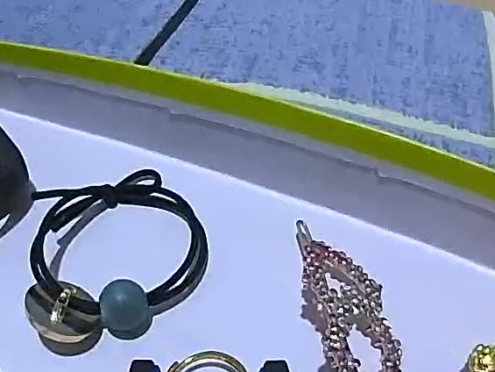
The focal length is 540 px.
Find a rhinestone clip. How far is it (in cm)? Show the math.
Position in the image: (349, 322)
Endpoints: (316, 328), (383, 306)
Span in pixels = sqrt((383 - 316)^2 + (328 - 306)^2) = 71 px
Real span: about 1.9 cm
Distance from the camera = focal length * real span / span in pixels = 540 * 1.9 / 71 = 14.5 cm
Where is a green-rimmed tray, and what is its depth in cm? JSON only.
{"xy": [322, 129], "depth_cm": 15.2}
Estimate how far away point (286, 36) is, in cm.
23.4
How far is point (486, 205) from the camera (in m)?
0.14
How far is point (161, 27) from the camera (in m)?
0.25
